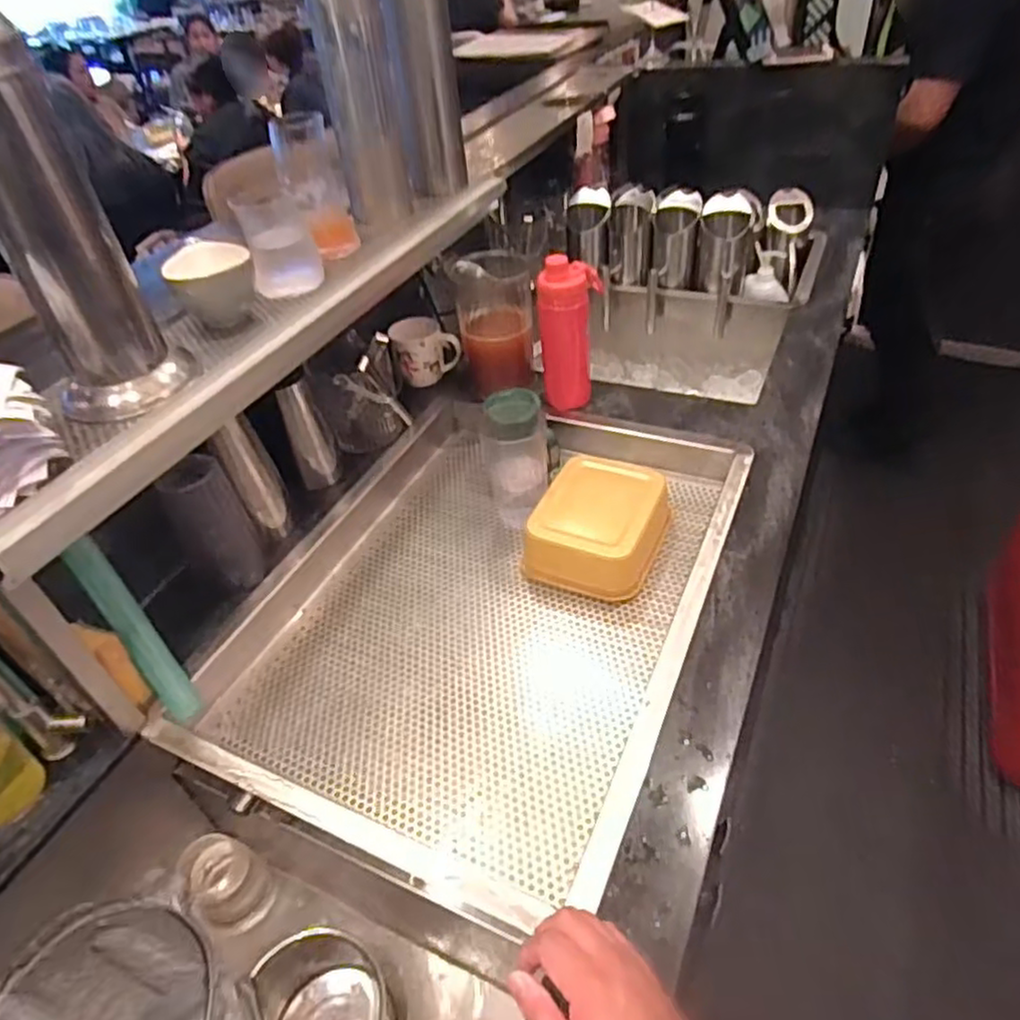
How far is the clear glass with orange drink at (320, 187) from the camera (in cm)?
87.0
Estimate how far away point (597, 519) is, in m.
0.877
